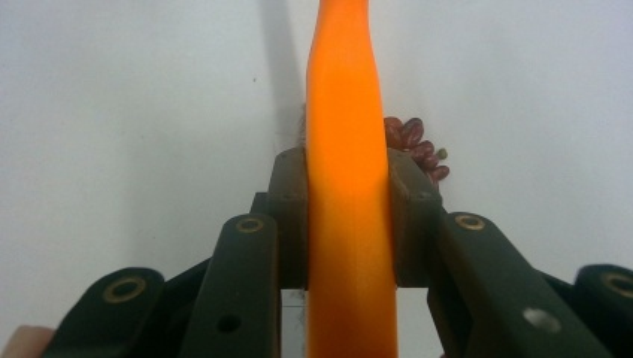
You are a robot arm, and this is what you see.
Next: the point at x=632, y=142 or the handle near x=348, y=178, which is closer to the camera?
handle near x=348, y=178

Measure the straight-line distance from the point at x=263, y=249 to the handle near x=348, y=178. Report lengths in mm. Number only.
29

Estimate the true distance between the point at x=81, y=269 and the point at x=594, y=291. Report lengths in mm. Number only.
176

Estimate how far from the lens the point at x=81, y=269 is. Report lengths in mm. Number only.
142

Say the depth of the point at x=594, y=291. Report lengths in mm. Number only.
56

